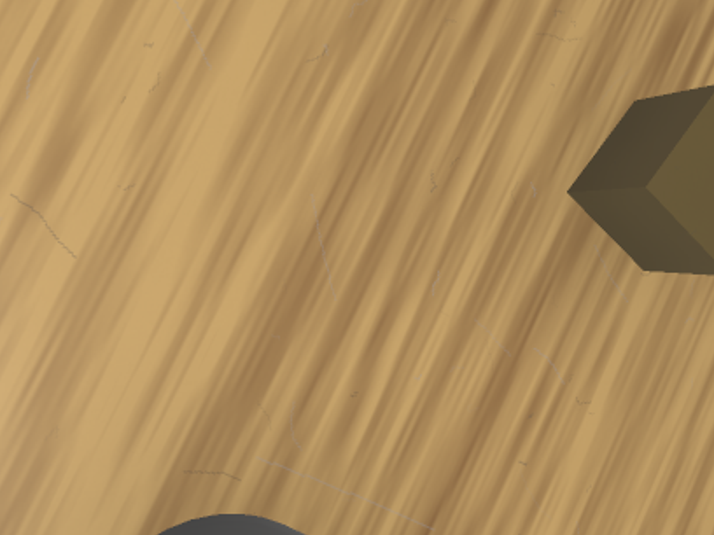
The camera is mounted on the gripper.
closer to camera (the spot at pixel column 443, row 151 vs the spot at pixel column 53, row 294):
the spot at pixel column 53, row 294
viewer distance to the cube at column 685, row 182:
206 mm
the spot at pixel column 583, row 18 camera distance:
230 mm
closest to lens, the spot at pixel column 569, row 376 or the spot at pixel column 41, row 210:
the spot at pixel column 41, row 210
